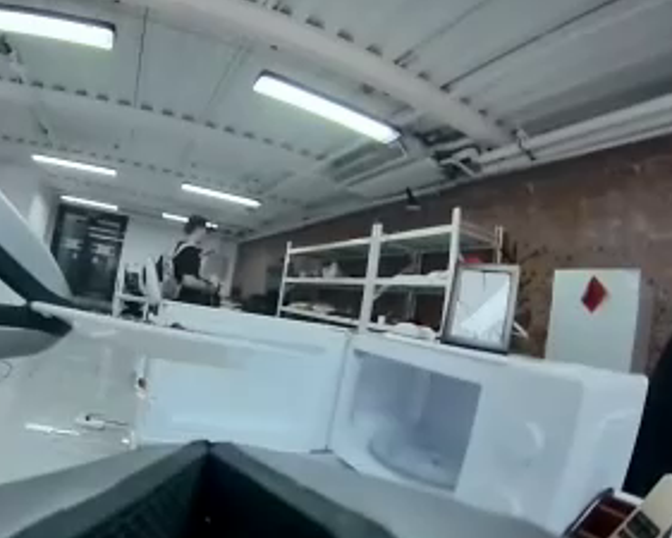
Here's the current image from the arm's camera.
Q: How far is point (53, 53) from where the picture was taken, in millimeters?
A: 2071 millimeters
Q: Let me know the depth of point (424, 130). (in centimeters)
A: 327.7 centimeters
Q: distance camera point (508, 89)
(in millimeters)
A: 2546 millimeters
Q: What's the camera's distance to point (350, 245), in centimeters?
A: 376.3 centimeters
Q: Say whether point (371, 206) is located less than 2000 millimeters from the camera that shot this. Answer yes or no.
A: no
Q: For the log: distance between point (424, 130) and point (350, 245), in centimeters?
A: 130.1 centimeters
